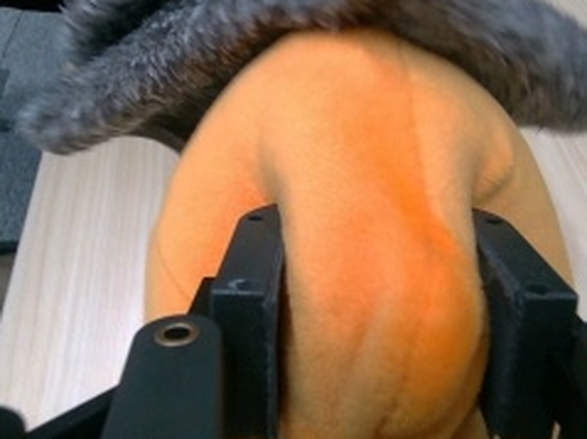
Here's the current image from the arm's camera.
What's the 3D distance the grey fur at [288, 15] to point [207, 42] in millimeters? Answer: Roughly 21 mm
What's the 3D distance point [578, 13] to point [266, 165] in millimeters? Answer: Roughly 362 mm
What's the 3D distance point [205, 74] to point [87, 320] in millimeters? Answer: Roughly 126 mm
What's the 3D distance point [521, 413] to point [77, 28] in millimeters? Answer: Roughly 130 mm
Point [521, 413] is how far from the camera in millimeters? Answer: Roughly 75 mm
Need depth of point [266, 165] from the camera. Report lengths in millimeters. Answer: Roughly 94 mm
